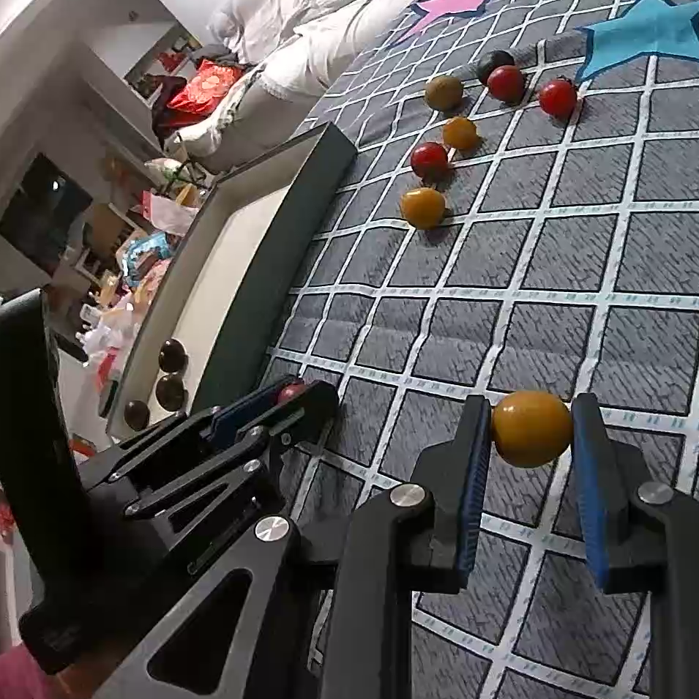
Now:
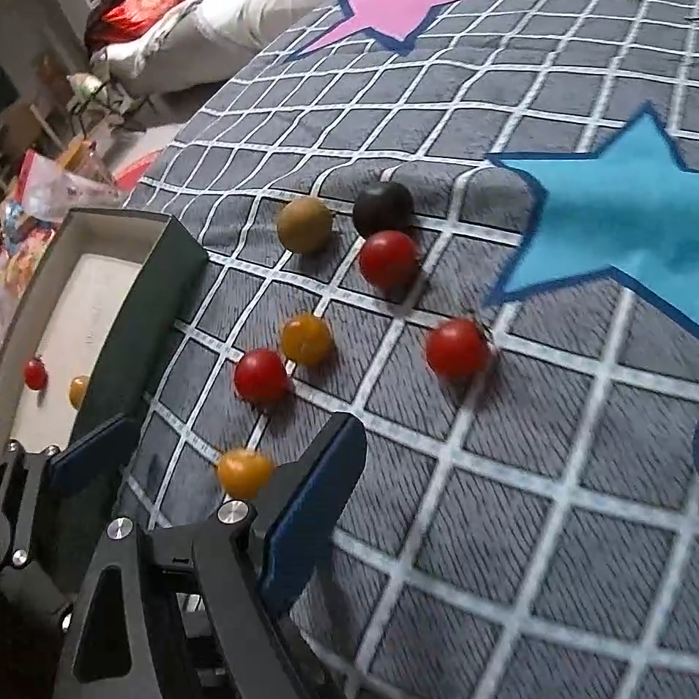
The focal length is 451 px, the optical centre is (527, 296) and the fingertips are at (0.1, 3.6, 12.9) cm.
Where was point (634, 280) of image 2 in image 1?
[656, 52]
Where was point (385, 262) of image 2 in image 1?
[505, 83]
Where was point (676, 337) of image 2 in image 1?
[687, 65]
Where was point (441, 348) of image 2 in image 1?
[548, 92]
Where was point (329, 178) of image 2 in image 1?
[453, 73]
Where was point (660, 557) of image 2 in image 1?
out of view
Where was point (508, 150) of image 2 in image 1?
[566, 29]
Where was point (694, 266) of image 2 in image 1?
[691, 37]
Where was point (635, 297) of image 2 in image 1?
[658, 57]
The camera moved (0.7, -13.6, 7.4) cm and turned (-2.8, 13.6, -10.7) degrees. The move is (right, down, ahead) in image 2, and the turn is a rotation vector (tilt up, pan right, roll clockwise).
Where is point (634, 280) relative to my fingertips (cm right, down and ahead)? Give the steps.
Match in image 1: (656, 52)
Lens distortion: too large to triangulate
Depth by eye ~ 16.0 cm
Right of the camera = (x - centre x) * depth / focal length = (634 - 527) * 16.0 / 451 = 3.8 cm
Down from the camera = (y - centre y) * depth / focal length = (280 - 296) * 16.0 / 451 = -0.6 cm
From the fingertips = (right, down, depth) - fingertips = (3.8, -0.6, 16.0) - (0.1, 3.6, 12.9) = (3.7, -4.2, 3.1) cm
Would closing now pinch that exact spot? no
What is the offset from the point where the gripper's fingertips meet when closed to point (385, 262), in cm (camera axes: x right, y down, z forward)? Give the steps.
Match in image 1: (505, 83)
Lens distortion: too large to triangulate
Depth by eye ~ 16.1 cm
Right of the camera ~ -5.3 cm
Down from the camera ~ -1.3 cm
From the fingertips = (right, down, depth) - fingertips = (-5.3, -1.3, 16.1) - (0.1, 3.6, 12.9) = (-5.4, -4.9, 3.2) cm
Would closing now pinch that exact spot? no
